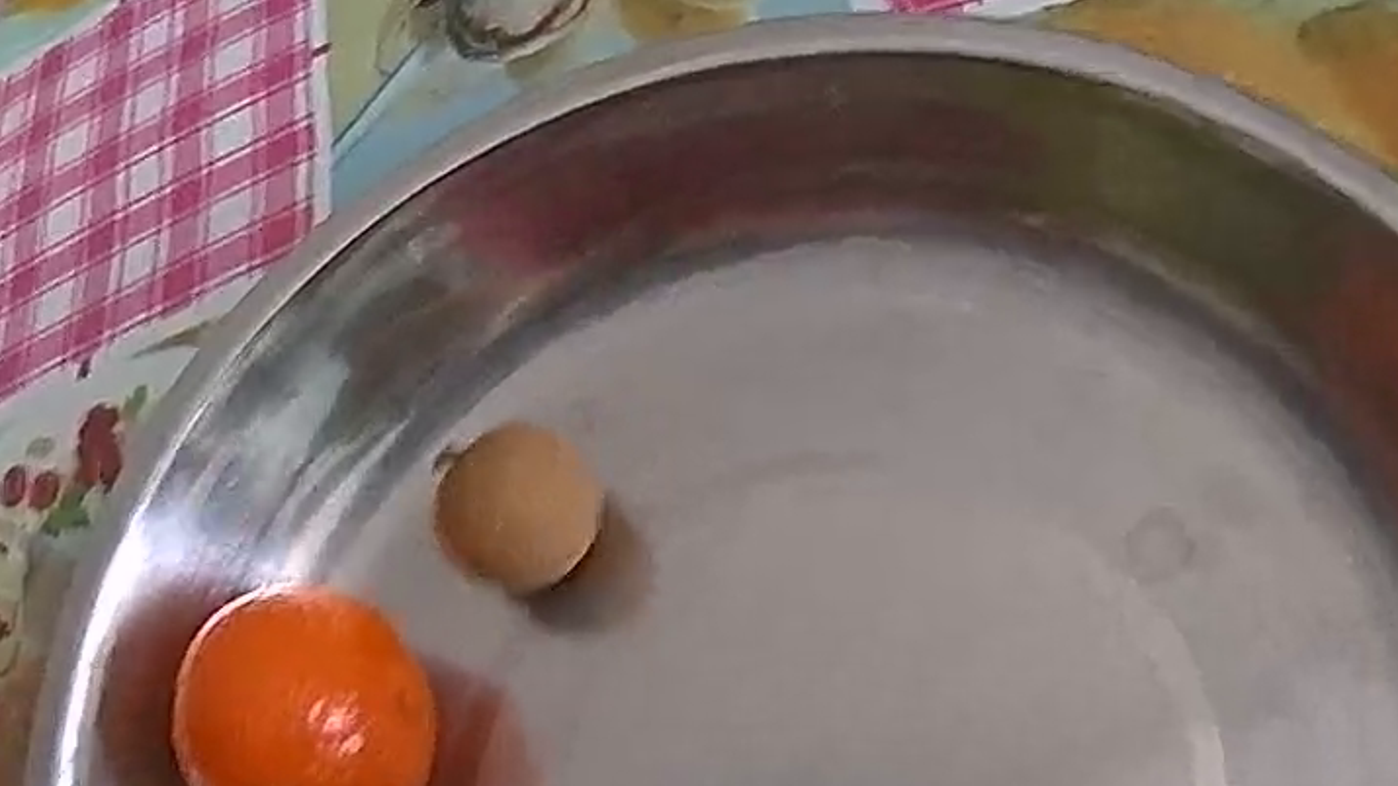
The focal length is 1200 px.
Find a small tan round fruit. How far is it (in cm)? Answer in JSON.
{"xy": [519, 499], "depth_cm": 16.9}
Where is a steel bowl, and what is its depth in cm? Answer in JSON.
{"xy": [1062, 446], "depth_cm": 18.0}
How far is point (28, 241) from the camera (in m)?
0.251
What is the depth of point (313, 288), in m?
0.180
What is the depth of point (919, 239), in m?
0.191
